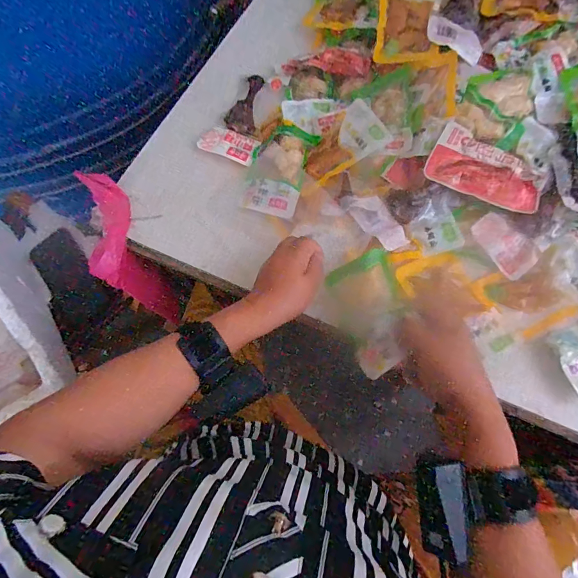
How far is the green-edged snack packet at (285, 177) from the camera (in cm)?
47.3
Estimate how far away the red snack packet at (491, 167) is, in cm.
44.3
